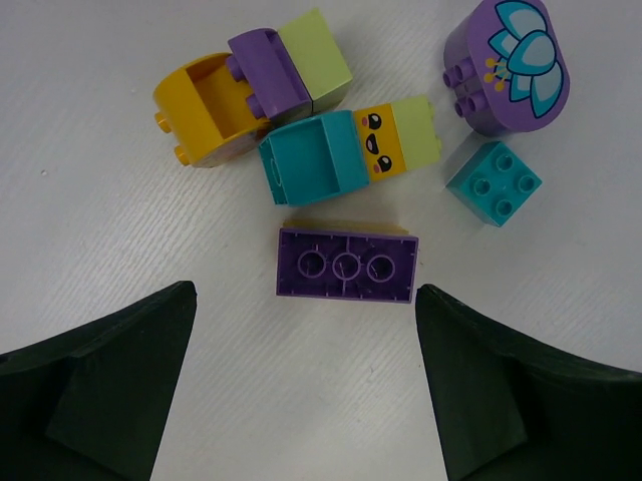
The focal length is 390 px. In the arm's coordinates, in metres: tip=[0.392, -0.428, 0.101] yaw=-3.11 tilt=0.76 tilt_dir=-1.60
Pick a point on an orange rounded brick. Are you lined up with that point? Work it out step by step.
Orange rounded brick: at (196, 112)
Spot straight below the gripper: (300, 273)
Gap right in the image: about -0.039 m
Gap up in the image: about 0.066 m
Image right, in the arm's axes = (cos(yaw), sin(yaw)) = (cos(-3.11), sin(-3.11)) = (-1.000, -0.032)
Image up, in the arm's axes = (-sin(yaw), cos(yaw)) = (0.032, -1.000)
Move = gap right * image right + gap up * image up = -0.039 * (-1.000, -0.032) + 0.066 * (0.032, -1.000) = (0.041, -0.065) m
New position = tip + move = (0.392, -0.428) + (0.041, -0.065) = (0.433, -0.493) m
Distance to move = sqrt(0.041^2 + (-0.065)^2) = 0.077 m
Lined up (within 0.02 m)? 0.077 >= 0.02, so no
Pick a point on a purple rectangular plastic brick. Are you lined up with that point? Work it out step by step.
Purple rectangular plastic brick: at (346, 266)
Spot straight below the gripper: (300, 273)
Gap right in the image: about 0.022 m
Gap up in the image: about 0.003 m
Image right, in the arm's axes = (cos(yaw), sin(yaw)) = (cos(-3.11), sin(-3.11)) = (-1.000, -0.032)
Image up, in the arm's axes = (-sin(yaw), cos(yaw)) = (0.032, -1.000)
Move = gap right * image right + gap up * image up = 0.022 * (-1.000, -0.032) + 0.003 * (0.032, -1.000) = (-0.022, -0.004) m
New position = tip + move = (0.392, -0.428) + (-0.022, -0.004) = (0.370, -0.432) m
Distance to move = sqrt((-0.022)^2 + (-0.004)^2) = 0.022 m
Lined up (within 0.02 m)? 0.022 >= 0.02, so no
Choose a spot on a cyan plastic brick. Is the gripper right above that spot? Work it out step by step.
Cyan plastic brick: at (309, 160)
Spot straight below the gripper: (300, 273)
Gap right in the image: about 0.004 m
Gap up in the image: about 0.050 m
Image right, in the arm's axes = (cos(yaw), sin(yaw)) = (cos(-3.11), sin(-3.11)) = (-1.000, -0.032)
Image up, in the arm's axes = (-sin(yaw), cos(yaw)) = (0.032, -1.000)
Move = gap right * image right + gap up * image up = 0.004 * (-1.000, -0.032) + 0.050 * (0.032, -1.000) = (-0.002, -0.050) m
New position = tip + move = (0.392, -0.428) + (-0.002, -0.050) = (0.390, -0.478) m
Distance to move = sqrt((-0.002)^2 + (-0.050)^2) = 0.050 m
Lined up (within 0.02 m)? 0.050 >= 0.02, so no
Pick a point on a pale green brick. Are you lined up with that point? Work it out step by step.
Pale green brick: at (319, 48)
Spot straight below the gripper: (300, 273)
Gap right in the image: about 0.007 m
Gap up in the image: about 0.095 m
Image right, in the arm's axes = (cos(yaw), sin(yaw)) = (cos(-3.11), sin(-3.11)) = (-1.000, -0.032)
Image up, in the arm's axes = (-sin(yaw), cos(yaw)) = (0.032, -1.000)
Move = gap right * image right + gap up * image up = 0.007 * (-1.000, -0.032) + 0.095 * (0.032, -1.000) = (-0.004, -0.095) m
New position = tip + move = (0.392, -0.428) + (-0.004, -0.095) = (0.388, -0.523) m
Distance to move = sqrt((-0.004)^2 + (-0.095)^2) = 0.095 m
Lined up (within 0.02 m)? 0.095 >= 0.02, so no
